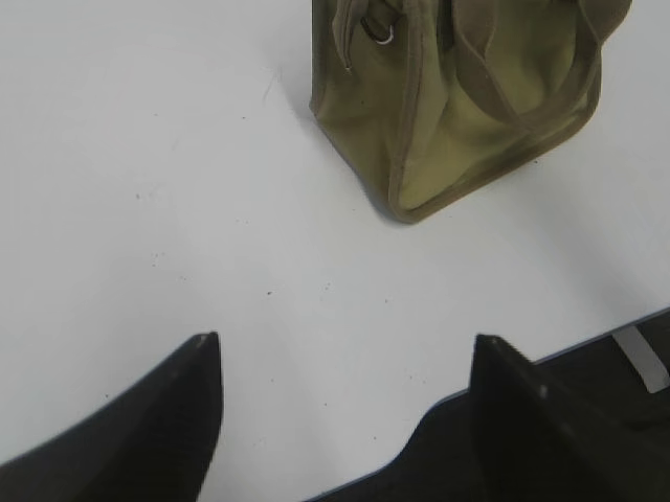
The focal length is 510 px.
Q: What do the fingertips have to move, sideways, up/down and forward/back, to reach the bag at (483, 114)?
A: 10.4 cm to the right; 1.8 cm up; 28.3 cm forward.
